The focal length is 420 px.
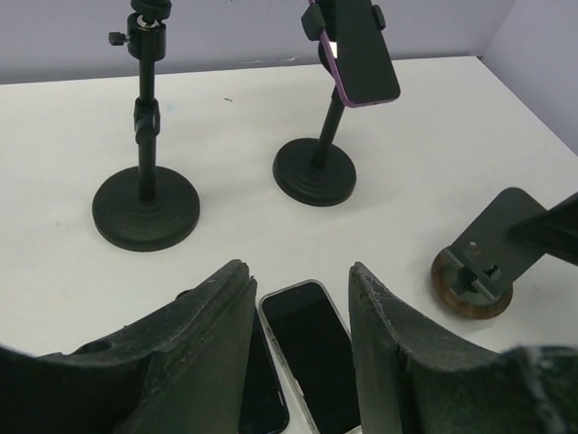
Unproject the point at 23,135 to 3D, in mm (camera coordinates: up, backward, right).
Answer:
(95, -510, -310)

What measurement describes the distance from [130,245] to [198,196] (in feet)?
0.334

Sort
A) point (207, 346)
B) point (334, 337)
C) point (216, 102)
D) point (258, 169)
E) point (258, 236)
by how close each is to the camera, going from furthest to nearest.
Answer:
point (216, 102), point (258, 169), point (258, 236), point (334, 337), point (207, 346)

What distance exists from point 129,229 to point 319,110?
34.4 cm

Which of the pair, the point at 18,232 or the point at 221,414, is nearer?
the point at 221,414

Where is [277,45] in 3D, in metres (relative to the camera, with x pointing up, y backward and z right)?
(0.279, -0.689, -0.018)

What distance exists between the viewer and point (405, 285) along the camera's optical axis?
0.482m

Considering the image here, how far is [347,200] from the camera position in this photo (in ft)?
1.789

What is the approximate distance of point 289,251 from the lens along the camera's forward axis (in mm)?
481

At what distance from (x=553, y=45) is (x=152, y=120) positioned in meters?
0.768

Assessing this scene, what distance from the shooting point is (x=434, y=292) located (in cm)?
48.4

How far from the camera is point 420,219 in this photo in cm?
55.1

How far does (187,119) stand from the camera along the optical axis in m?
0.582

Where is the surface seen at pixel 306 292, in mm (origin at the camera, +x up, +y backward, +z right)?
(-79, -443, 19)

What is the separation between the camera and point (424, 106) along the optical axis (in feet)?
2.346

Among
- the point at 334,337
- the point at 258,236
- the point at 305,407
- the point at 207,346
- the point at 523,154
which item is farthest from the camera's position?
the point at 523,154

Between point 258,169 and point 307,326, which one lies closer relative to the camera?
point 307,326

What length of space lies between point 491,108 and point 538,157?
5.02 inches

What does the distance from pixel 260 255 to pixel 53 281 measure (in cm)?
20.2

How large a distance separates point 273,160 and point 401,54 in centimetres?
41.7

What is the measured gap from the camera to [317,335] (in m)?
0.416

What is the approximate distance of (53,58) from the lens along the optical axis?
57.5cm

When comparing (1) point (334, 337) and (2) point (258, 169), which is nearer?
(1) point (334, 337)
